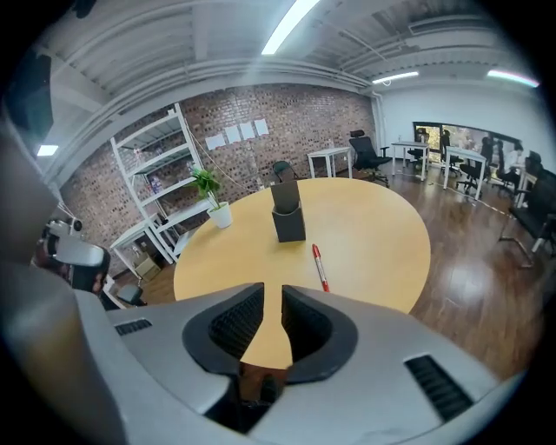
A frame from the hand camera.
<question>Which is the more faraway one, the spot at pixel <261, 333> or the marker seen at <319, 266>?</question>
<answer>The marker seen at <319, 266> lies farther out.</answer>
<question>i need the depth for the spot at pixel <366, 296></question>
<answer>18.7 cm from the camera.</answer>
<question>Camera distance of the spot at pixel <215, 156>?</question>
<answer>The spot at pixel <215, 156> sits about 194.3 cm away.</answer>
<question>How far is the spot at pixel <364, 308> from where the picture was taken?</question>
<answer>6.3 cm, roughly.</answer>
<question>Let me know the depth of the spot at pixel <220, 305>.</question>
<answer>It's 6.5 cm away.</answer>
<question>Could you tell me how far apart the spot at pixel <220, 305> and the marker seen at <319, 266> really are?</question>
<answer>Estimated: 25.5 cm.</answer>
